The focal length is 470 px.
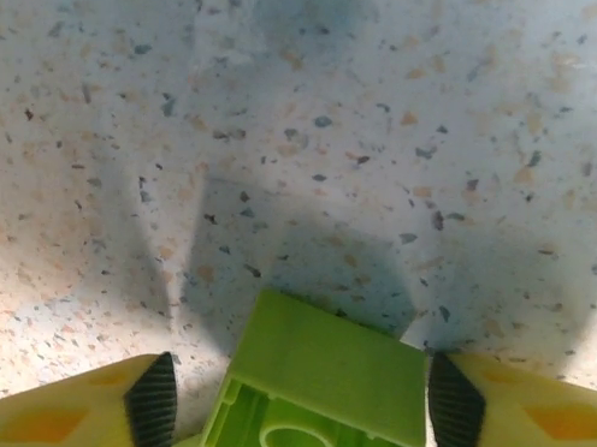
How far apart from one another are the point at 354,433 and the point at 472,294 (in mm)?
32

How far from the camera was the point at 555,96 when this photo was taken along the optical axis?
0.199 ft

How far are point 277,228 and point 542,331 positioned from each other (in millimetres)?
50

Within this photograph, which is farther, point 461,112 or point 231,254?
point 231,254

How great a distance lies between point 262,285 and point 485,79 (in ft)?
0.173

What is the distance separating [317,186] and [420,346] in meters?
0.039

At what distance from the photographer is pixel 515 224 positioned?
0.072 m

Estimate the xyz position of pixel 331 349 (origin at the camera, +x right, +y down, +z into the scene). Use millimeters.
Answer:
(6, 21, 80)

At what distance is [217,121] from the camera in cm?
7.3

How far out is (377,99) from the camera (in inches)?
2.59

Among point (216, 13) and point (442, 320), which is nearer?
point (216, 13)

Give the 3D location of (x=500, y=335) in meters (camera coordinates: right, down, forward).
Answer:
(0.036, 0.020, 0.085)

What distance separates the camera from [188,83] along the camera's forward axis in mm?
70

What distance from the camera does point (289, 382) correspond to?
0.238ft

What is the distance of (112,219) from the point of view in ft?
0.292

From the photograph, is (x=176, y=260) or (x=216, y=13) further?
(x=176, y=260)

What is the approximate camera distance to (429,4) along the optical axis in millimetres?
57
